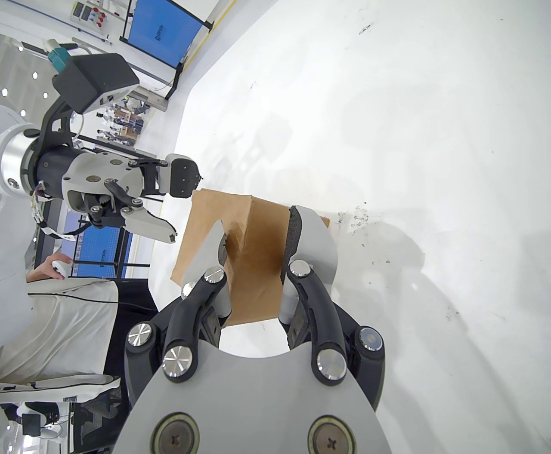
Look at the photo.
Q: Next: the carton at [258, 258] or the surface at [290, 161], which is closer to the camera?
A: carton at [258, 258]
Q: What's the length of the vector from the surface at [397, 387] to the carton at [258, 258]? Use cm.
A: 11.1
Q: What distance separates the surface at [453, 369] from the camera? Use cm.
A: 9.4
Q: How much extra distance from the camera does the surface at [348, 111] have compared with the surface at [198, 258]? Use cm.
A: 7.0
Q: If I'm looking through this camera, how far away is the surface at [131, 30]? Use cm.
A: 247.0
